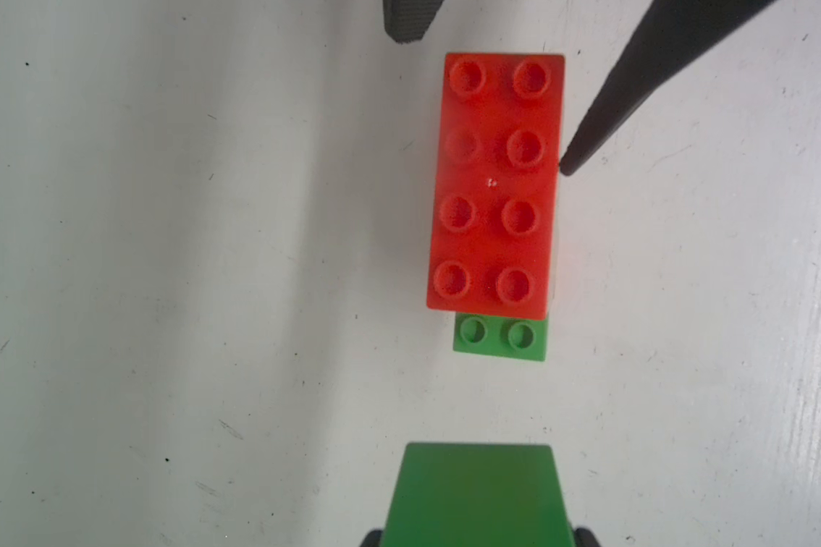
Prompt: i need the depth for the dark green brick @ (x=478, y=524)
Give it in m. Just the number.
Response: 0.080

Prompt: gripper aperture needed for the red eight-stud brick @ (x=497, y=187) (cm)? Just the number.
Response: 3.0

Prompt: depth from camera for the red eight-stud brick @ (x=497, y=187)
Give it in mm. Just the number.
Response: 119

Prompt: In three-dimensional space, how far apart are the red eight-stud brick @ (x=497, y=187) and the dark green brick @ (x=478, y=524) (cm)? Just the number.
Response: 7.0

